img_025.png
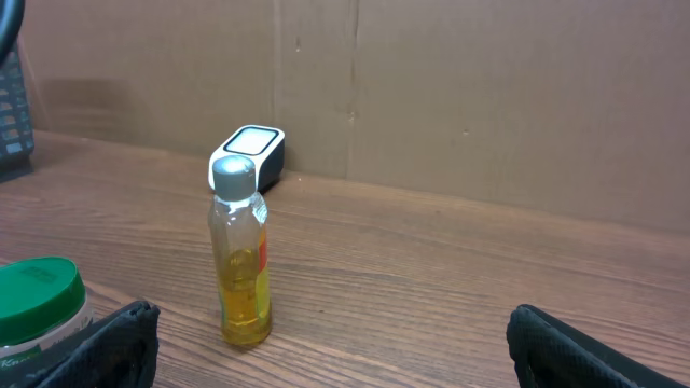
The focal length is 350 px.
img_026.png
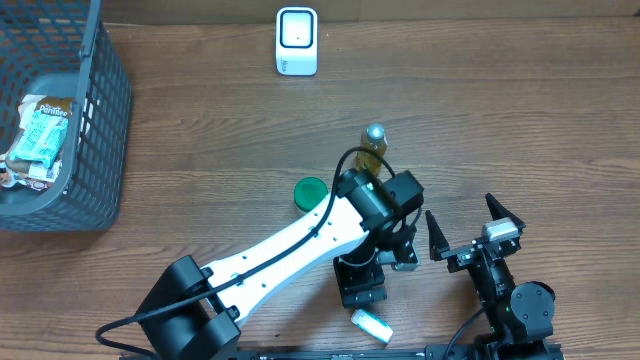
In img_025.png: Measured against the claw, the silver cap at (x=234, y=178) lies left.
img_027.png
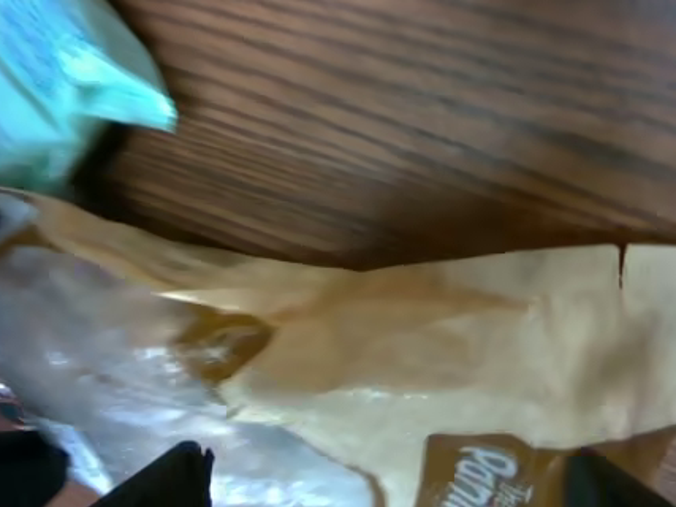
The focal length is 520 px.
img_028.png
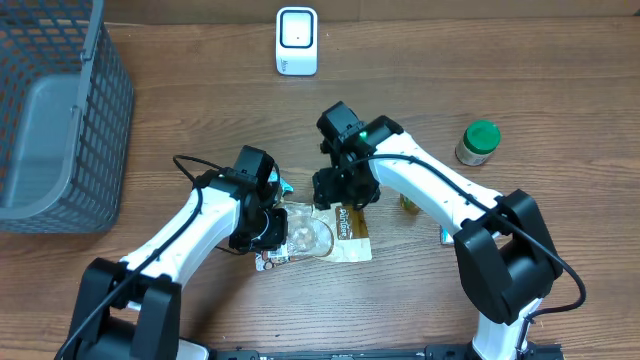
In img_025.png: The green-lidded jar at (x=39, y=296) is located 10 inches from the end effector's fingertips.
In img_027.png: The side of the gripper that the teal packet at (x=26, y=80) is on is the left.
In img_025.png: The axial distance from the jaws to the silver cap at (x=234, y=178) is 6 inches.
